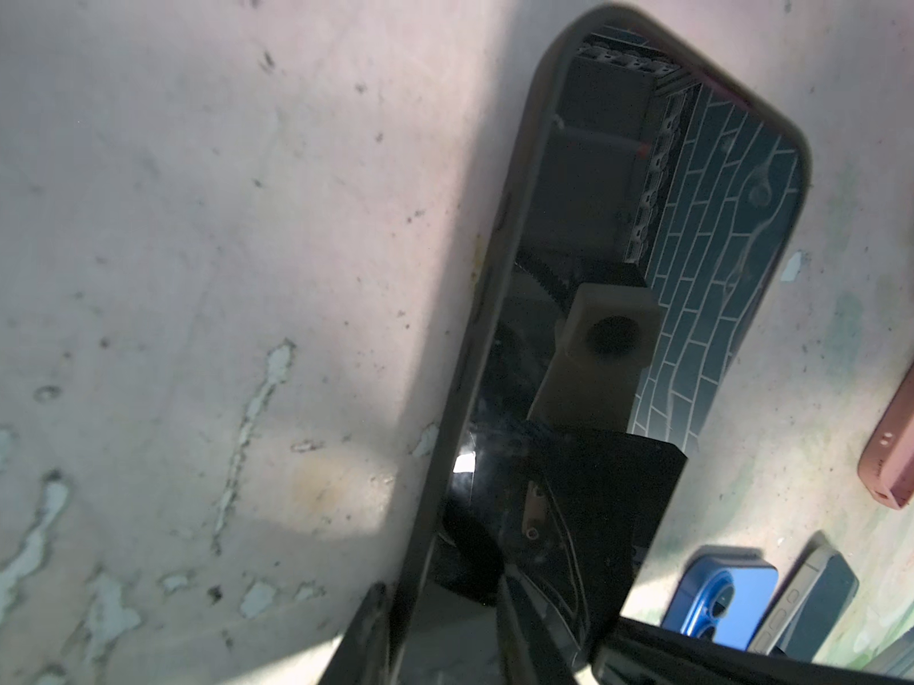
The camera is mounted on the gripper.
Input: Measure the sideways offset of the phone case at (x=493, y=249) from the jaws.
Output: 0.5 inches to the right
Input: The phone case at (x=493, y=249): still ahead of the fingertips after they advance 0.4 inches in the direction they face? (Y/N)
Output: Y
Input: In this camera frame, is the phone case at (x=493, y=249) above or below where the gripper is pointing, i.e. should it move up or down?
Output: up
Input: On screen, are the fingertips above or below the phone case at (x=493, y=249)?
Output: below
